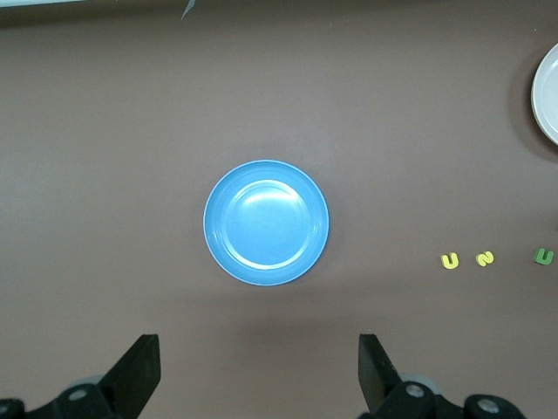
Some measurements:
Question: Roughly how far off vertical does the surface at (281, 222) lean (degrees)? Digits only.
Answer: 89

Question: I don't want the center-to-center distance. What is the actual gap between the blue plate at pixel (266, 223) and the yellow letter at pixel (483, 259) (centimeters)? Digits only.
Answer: 24

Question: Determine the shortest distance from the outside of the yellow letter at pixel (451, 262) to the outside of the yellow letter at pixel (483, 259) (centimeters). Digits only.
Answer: 3

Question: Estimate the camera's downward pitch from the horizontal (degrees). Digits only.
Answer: 87

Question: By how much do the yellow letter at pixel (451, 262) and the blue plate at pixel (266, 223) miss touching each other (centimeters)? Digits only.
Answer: 19

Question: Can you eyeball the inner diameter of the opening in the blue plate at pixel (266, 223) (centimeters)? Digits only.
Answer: 18

